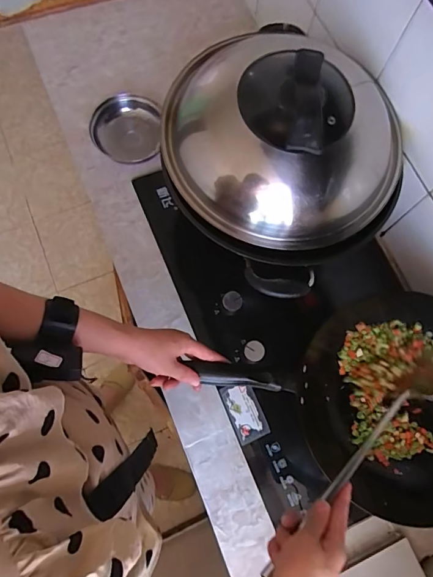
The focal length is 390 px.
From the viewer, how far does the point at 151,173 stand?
0.78 metres

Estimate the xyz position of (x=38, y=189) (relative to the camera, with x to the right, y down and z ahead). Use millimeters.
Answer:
(-720, -401, 1571)

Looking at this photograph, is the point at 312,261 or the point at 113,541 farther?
the point at 312,261

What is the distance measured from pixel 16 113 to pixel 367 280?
146.2 centimetres

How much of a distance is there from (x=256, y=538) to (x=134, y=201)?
633mm

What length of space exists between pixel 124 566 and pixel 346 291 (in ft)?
2.33

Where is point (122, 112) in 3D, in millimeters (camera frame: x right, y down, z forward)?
(-190, -355, 786)

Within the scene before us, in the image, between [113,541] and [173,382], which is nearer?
[113,541]

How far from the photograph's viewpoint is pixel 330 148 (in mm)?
514

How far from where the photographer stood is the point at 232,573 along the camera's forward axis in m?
0.62

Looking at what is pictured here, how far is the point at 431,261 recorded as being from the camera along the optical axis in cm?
77.3

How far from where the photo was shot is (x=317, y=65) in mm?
482

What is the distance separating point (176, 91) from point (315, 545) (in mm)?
629

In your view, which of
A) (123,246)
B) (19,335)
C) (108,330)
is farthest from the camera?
(123,246)

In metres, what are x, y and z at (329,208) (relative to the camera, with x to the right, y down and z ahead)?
(0.169, -0.120, 0.584)

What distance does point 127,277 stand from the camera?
2.410 feet

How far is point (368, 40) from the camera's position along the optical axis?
2.503ft

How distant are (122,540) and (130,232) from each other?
1.821 ft

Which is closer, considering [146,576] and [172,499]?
[146,576]

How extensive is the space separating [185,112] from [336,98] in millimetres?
229

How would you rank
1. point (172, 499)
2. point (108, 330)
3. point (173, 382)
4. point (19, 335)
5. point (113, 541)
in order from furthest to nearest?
point (172, 499)
point (173, 382)
point (108, 330)
point (19, 335)
point (113, 541)

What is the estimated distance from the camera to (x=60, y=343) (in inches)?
16.70

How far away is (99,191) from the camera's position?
758 millimetres
